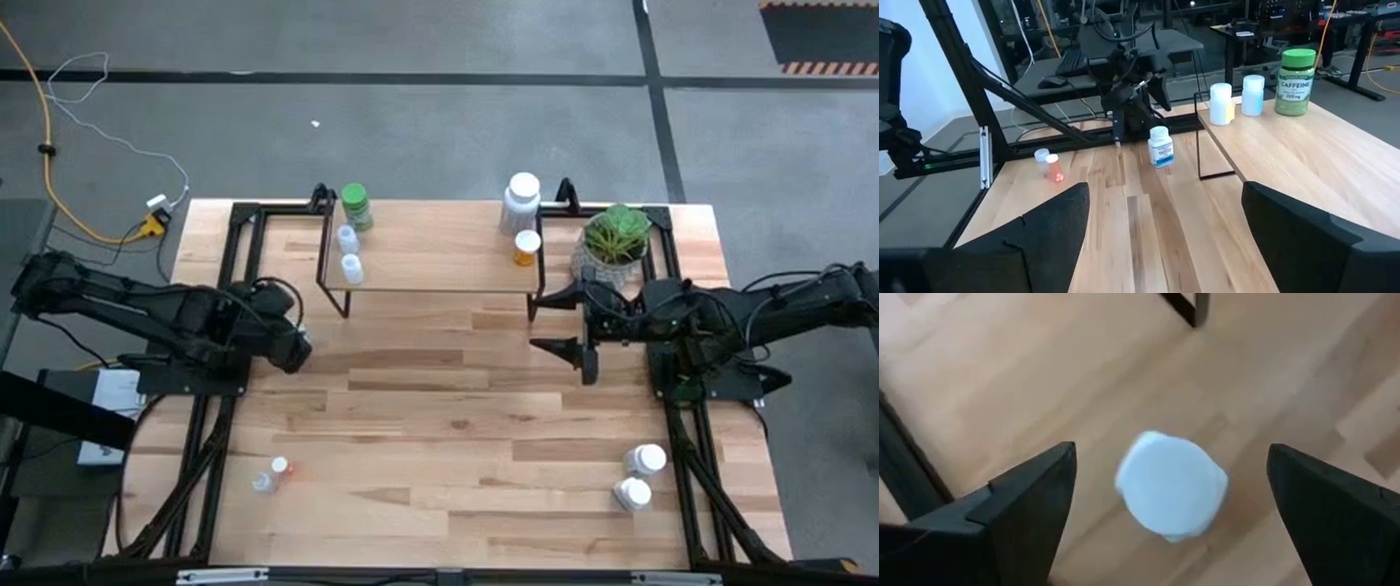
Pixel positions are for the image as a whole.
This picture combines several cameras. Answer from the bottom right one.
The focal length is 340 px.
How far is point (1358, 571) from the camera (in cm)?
6.9
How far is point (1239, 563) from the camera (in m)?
0.214
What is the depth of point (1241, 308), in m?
0.244
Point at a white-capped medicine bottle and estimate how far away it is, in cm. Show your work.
Location: (1170, 484)
Edges: (1145, 526), (1195, 443)
Size in the image = sqrt((1195 - 1145)^2 + (526 - 443)^2) = 97 px
Real size ≈ 4.4 cm
Distance from the camera = focal length * real size / size in the image = 340 * 4.4 / 97 = 15.4 cm
